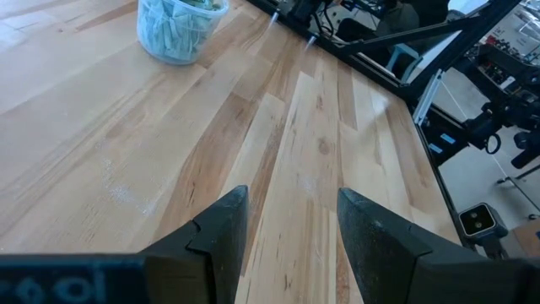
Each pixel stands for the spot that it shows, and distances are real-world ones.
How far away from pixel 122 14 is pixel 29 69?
170 millimetres

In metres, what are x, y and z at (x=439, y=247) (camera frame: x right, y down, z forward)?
(0.038, 0.021, 0.062)

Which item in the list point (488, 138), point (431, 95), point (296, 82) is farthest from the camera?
point (488, 138)

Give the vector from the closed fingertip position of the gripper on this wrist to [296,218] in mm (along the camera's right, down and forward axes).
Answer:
(15, 46, 175)

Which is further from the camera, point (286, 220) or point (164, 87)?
point (164, 87)

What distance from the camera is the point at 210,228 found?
7.1cm

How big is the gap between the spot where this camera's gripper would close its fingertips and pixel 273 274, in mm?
148

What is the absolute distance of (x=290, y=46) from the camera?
59.8 cm

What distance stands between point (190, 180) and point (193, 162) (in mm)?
22

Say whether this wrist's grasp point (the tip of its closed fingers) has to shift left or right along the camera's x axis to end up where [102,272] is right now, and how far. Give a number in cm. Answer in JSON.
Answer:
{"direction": "left", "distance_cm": 3.2}

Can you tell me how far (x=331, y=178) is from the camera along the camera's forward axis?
35.8 cm

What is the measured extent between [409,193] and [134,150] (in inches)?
15.56

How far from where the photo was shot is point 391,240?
6.8 centimetres

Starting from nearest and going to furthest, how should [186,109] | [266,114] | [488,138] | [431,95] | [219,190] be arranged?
[219,190] → [186,109] → [266,114] → [431,95] → [488,138]

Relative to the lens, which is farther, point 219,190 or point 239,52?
point 239,52

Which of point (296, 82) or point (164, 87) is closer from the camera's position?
point (164, 87)

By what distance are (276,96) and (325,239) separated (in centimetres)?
23.3

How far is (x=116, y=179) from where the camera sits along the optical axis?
0.22m

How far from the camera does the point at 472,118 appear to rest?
884mm

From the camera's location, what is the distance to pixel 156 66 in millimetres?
335

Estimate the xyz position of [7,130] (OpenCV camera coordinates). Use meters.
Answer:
(-0.199, -0.019, 0.204)

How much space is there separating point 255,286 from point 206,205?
0.08 metres

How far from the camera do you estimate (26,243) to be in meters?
0.17

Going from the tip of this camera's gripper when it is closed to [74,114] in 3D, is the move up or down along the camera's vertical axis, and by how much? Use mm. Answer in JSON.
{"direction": "up", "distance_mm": 55}

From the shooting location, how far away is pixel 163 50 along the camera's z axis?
334 mm

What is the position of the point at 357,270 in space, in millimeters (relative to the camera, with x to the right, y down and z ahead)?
(28, 38, 89)

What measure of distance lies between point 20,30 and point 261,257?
0.32 m
